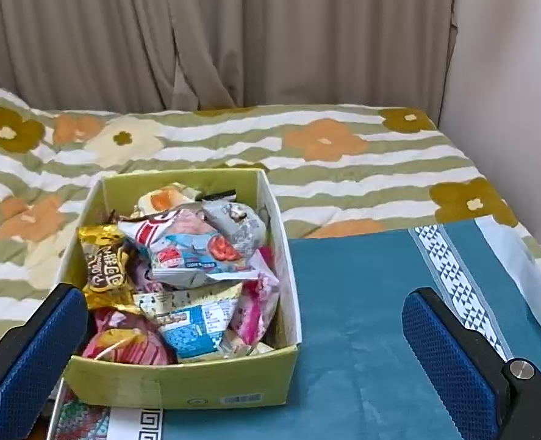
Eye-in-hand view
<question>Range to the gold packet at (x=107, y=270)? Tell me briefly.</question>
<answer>About 15 inches from the camera.</answer>
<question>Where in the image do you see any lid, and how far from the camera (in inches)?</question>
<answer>I can't spot any lid.</answer>
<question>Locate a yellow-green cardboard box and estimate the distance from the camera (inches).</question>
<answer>(x=186, y=385), 13 inches</answer>
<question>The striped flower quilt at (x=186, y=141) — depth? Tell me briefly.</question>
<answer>Approximately 50 inches.</answer>
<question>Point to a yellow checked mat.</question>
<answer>This photo doesn't show any yellow checked mat.</answer>
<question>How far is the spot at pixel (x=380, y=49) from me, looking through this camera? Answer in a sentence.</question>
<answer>The spot at pixel (x=380, y=49) sits about 58 inches away.</answer>
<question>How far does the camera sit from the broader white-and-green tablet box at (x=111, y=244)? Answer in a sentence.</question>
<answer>I don't see a broader white-and-green tablet box.</answer>
